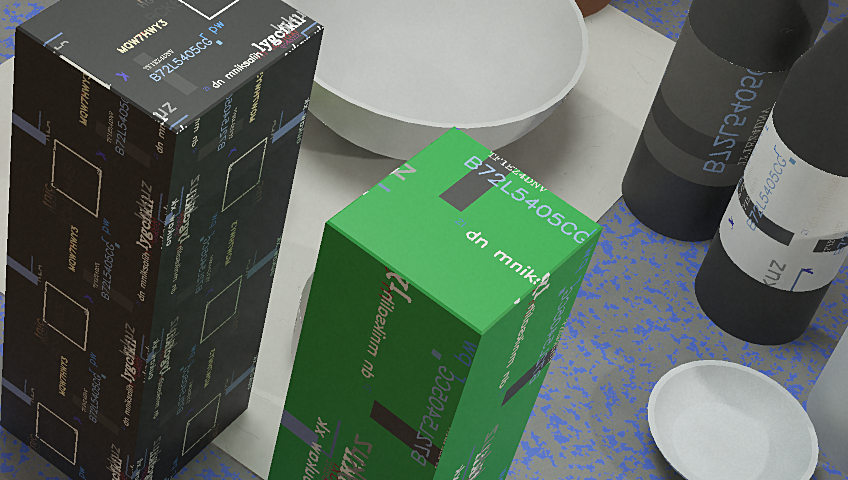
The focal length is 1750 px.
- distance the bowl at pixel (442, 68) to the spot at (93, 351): 0.339m
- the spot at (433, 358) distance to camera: 0.580m
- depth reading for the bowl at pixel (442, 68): 0.935m
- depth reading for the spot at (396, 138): 0.827m
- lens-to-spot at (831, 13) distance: 1.051m
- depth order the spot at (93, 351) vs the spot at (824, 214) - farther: The spot at (824, 214)
